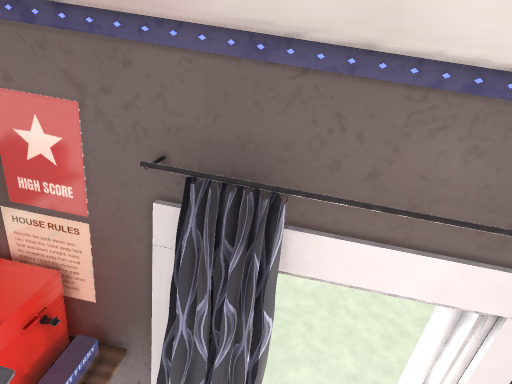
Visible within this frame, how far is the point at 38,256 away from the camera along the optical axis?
2.722 ft

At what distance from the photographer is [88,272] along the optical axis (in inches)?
32.58

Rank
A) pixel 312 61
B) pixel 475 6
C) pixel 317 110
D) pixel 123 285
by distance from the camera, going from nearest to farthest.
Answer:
pixel 475 6
pixel 312 61
pixel 317 110
pixel 123 285

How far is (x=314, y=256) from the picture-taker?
691 millimetres

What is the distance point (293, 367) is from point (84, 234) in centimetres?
640.5

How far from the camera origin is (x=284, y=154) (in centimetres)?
63.0

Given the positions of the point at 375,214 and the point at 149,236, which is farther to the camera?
the point at 149,236

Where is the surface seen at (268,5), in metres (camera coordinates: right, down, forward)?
(0.010, -0.156, 0.254)

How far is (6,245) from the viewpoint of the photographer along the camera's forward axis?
833 mm

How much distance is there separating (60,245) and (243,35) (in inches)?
27.51

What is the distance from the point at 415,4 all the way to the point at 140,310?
3.005 feet

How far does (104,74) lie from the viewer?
0.62 meters

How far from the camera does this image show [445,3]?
0.16 meters

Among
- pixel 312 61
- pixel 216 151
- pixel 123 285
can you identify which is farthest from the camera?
pixel 123 285

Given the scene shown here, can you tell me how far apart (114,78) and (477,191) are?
2.503ft

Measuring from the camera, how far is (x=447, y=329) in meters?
0.83

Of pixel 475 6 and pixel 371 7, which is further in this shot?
pixel 371 7

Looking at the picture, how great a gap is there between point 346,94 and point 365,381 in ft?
23.03

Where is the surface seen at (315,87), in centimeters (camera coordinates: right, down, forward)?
(11.2, -19.6, 57.2)

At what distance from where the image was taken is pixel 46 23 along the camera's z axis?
1.933 ft

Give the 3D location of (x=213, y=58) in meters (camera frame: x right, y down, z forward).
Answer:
(-0.081, -0.253, 0.577)

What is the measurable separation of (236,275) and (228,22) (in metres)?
0.47

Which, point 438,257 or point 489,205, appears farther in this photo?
point 438,257
